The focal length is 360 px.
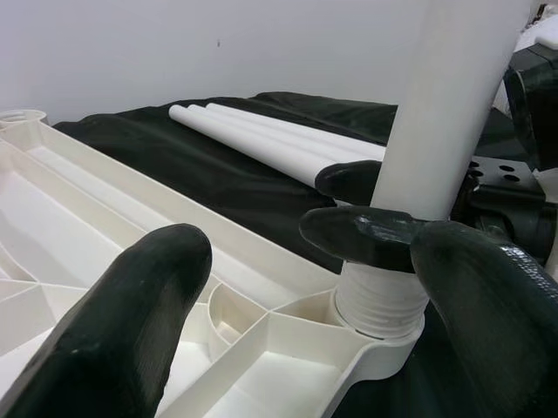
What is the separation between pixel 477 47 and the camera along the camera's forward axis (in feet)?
0.400

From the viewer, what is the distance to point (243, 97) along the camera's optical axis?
0.787 metres

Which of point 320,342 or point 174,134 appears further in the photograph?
point 174,134

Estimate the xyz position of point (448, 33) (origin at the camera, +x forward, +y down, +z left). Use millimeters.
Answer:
(124, -61, -58)

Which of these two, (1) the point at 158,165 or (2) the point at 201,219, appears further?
(1) the point at 158,165

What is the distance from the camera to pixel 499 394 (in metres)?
0.066

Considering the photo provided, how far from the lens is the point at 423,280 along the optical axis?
96mm

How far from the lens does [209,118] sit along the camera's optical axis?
0.504 m

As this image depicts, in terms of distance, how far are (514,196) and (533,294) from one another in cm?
10.4

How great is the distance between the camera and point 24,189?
1.026 feet

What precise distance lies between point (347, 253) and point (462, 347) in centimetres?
8.0

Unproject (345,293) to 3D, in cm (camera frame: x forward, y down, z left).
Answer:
(18.8, 4.5, -3.3)

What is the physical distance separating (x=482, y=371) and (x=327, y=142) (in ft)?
1.270

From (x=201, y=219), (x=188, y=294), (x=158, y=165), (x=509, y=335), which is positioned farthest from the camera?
(x=158, y=165)

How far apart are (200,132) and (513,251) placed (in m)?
0.475

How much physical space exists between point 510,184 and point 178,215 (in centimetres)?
23.5

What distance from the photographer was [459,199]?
0.158m

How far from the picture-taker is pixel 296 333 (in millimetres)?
191

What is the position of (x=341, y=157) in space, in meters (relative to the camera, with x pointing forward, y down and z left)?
(0.392, -0.056, -0.064)

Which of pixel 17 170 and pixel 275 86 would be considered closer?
pixel 17 170

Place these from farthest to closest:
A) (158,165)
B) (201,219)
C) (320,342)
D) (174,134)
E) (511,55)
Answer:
(174,134) → (158,165) → (201,219) → (320,342) → (511,55)

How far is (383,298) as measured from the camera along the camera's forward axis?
0.565ft

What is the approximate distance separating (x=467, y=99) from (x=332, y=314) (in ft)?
0.414
